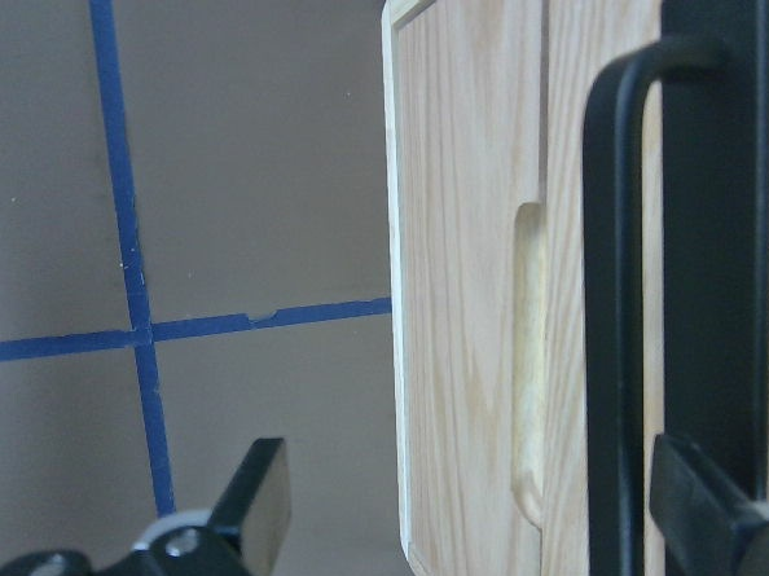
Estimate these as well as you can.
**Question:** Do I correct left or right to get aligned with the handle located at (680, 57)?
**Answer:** Right, that's it.

